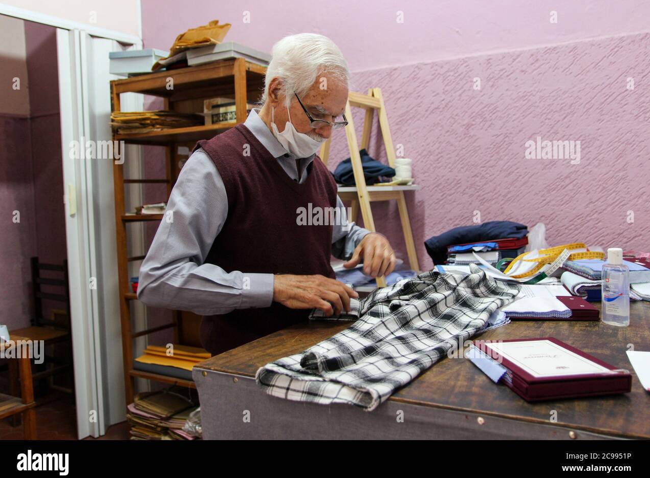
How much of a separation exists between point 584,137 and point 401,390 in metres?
1.79

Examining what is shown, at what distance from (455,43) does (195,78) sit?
122 centimetres

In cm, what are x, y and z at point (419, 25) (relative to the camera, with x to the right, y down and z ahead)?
(45, -100, 255)

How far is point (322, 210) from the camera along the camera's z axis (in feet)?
5.62

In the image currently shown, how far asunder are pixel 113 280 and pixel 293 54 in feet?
7.13

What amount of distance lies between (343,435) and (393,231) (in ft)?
6.12

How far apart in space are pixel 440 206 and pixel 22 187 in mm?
3211

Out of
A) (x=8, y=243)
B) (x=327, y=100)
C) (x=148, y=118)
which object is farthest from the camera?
(x=8, y=243)

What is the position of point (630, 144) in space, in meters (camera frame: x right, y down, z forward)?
(1.23, -0.38, 2.18)

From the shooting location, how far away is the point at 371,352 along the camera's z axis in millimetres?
1032

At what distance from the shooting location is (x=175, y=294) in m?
1.28

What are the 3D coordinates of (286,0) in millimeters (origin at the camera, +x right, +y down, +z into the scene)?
(-203, -1266, 2883)

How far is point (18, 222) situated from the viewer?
403 centimetres

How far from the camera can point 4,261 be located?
392 centimetres

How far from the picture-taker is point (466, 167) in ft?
8.15

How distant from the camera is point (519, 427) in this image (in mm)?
776

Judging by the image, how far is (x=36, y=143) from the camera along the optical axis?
407 centimetres

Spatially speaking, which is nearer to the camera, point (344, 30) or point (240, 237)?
point (240, 237)

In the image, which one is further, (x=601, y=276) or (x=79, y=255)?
(x=79, y=255)

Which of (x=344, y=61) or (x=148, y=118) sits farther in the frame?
(x=148, y=118)

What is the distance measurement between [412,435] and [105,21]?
3157mm

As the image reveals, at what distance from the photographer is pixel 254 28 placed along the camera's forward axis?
3010 mm

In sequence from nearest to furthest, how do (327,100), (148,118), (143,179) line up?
1. (327,100)
2. (148,118)
3. (143,179)
